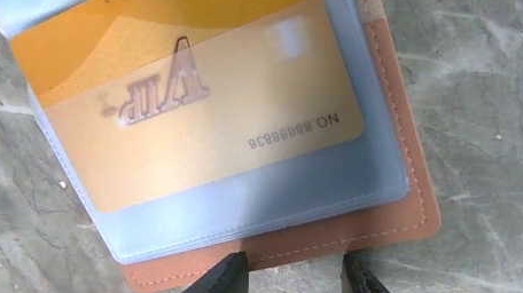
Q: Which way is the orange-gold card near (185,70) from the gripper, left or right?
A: Left, that's it.
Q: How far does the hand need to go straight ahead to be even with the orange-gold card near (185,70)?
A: Around 1.0 inches forward.
